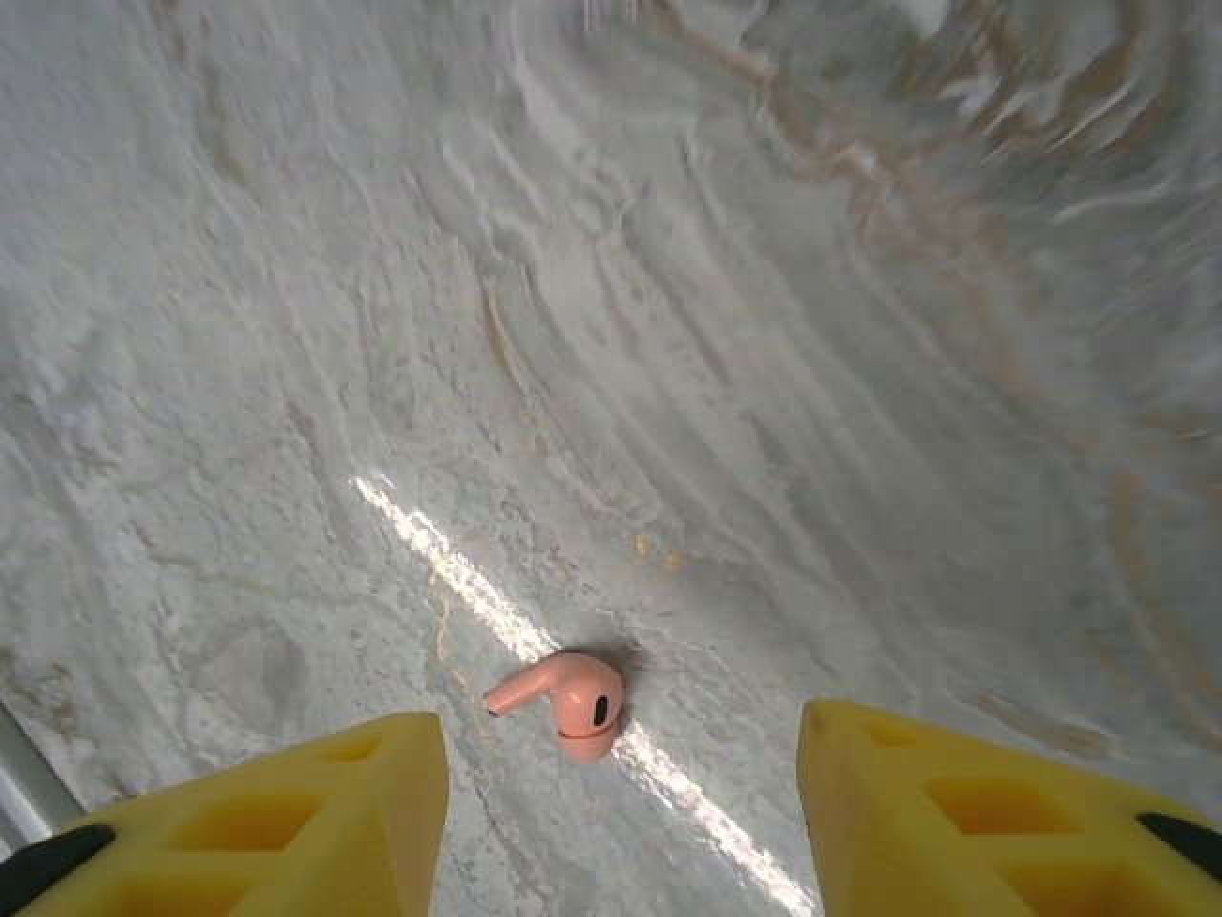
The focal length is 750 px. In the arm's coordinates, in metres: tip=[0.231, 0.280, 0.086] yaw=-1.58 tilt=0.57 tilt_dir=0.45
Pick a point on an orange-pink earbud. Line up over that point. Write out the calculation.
Orange-pink earbud: pixel (583, 686)
Going straight down, the gripper lands at: (708, 639)
Error right in the image ~ -0.024 m
Error up in the image ~ -0.008 m
Image right, in the arm's axes = (cos(yaw), sin(yaw)) = (cos(-1.58), sin(-1.58)) = (-0.009, -1.000)
Image up, in the arm's axes = (-sin(yaw), cos(yaw)) = (1.000, -0.009)
Move = error right * image right + error up * image up = -0.024 * (-0.009, -1.000) + (-0.008) * (1.000, -0.009) = (-0.008, 0.024) m
New position = tip + move = (0.231, 0.280) + (-0.008, 0.024) = (0.223, 0.304) m
Distance to move = sqrt((-0.008)**2 + 0.024**2) = 0.025 m
Already lined up (within 0.02 m)? 0.025 >= 0.02, so no
